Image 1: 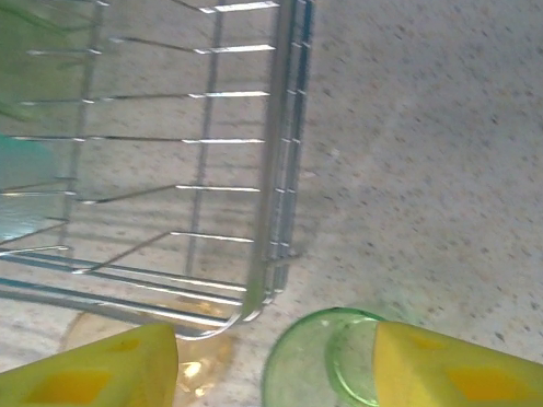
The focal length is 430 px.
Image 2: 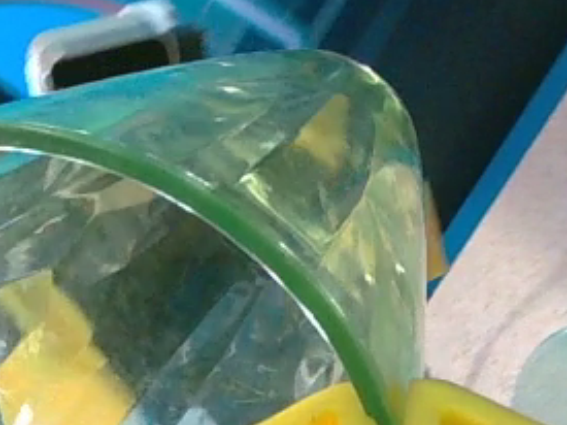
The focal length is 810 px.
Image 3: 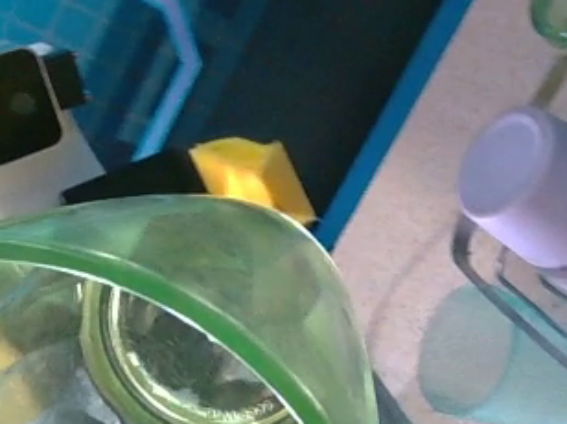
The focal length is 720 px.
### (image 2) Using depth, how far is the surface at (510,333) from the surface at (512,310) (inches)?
approx. 0.9 in

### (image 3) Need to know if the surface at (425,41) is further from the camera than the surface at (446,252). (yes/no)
yes

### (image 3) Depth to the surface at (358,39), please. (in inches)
approx. 30.9 in

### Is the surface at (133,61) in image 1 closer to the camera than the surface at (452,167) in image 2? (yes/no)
yes

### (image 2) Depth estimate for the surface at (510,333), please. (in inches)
approx. 26.6 in

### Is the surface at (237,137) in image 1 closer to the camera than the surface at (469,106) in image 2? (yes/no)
yes

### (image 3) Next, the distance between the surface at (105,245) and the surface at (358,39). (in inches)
approx. 28.9 in

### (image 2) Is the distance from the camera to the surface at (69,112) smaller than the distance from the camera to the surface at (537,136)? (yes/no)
yes

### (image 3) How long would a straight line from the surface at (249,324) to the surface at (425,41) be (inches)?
approx. 29.8 in

